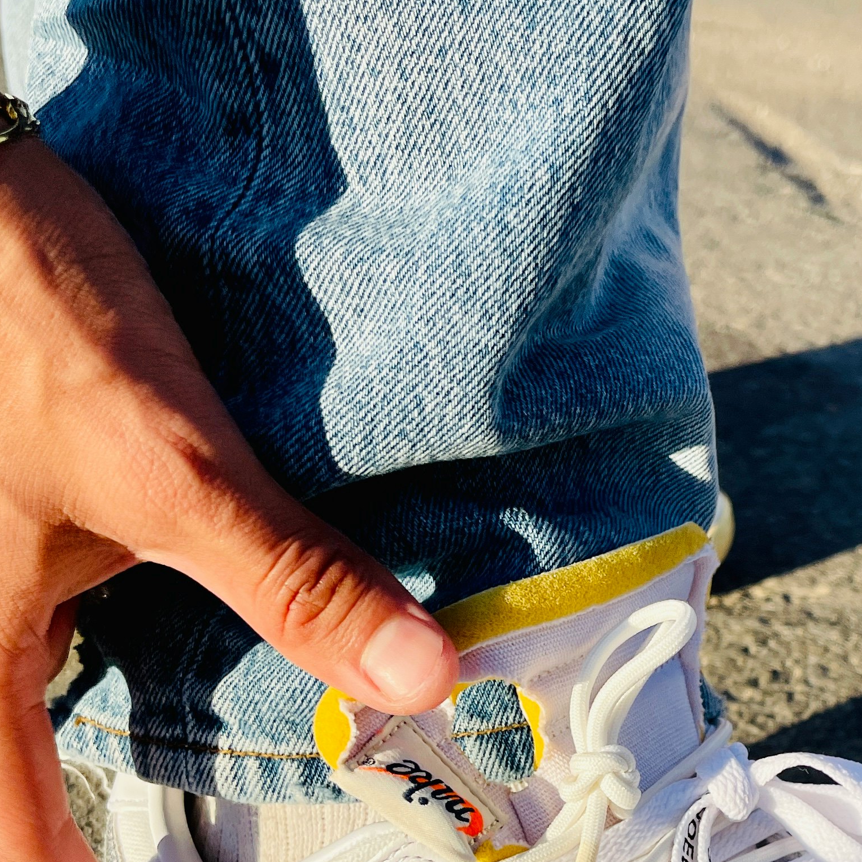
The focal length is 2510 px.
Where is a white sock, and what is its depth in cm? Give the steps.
Pixel: (264, 835)
Endpoints: (196, 842), (374, 819)
Size in the image = √((374 − 196)² + (842 − 819)²) = 179 px
Physical size ≈ 3.9 cm
Depth = focal length × physical size ÷ size in the image = 2510 × 3.9 ÷ 179 = 54.7 cm
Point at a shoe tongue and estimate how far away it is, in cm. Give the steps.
Pixel: (517, 728)
Endpoints: (348, 792), (699, 642)
Size in the image = √((699 − 348)² + (792 − 642)²) = 382 px
Physical size ≈ 7.7 cm
Depth = focal length × physical size ÷ size in the image = 2510 × 7.7 ÷ 382 = 50.6 cm
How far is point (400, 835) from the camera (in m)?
0.510
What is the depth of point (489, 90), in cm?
47.2
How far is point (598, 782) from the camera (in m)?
0.499
